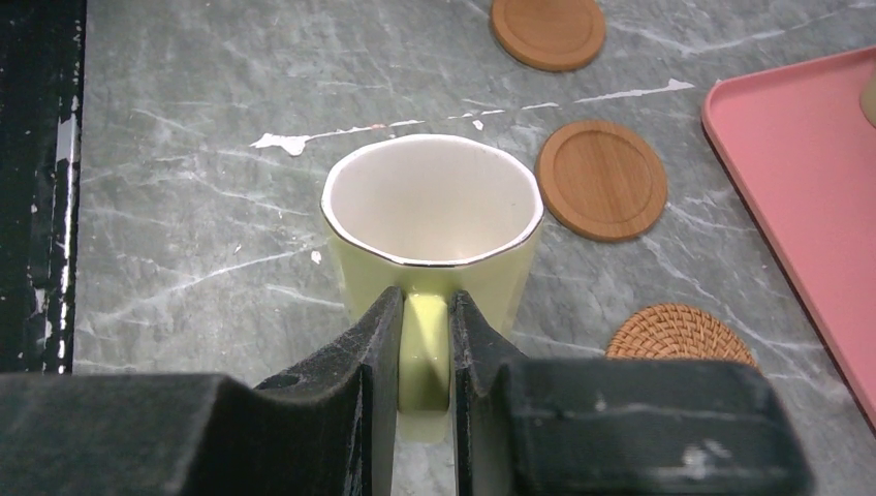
**Identify the one nearer the gripper fingertips: the woven coaster near (670, 331) or the tan wooden coaster near (549, 31).**
the woven coaster

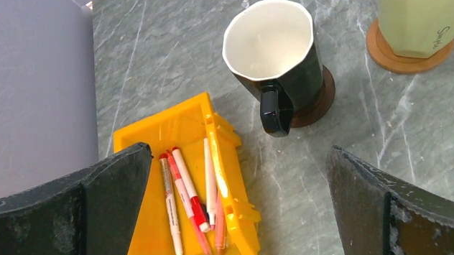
**Identify the one nearer the gripper fingertips: the orange coaster near (399, 64) or the dark coaster near (307, 116).**
the dark coaster

